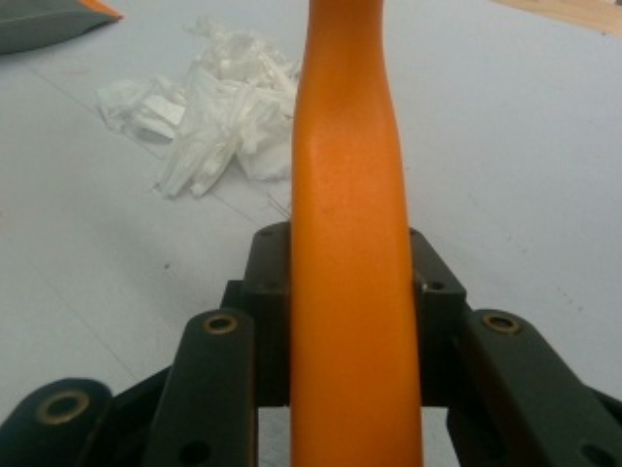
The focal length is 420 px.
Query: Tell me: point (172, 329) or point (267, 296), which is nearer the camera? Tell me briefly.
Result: Point (267, 296) is nearer.
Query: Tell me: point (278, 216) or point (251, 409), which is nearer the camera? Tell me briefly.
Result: Point (251, 409) is nearer.
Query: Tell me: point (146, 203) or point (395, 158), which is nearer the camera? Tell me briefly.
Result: Point (395, 158) is nearer.
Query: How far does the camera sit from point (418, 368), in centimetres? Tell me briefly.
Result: About 7.5 cm.
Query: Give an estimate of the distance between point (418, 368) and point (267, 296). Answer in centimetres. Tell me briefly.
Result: It's about 3.0 cm.
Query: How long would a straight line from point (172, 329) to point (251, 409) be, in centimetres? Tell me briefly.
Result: Approximately 14.8 cm.
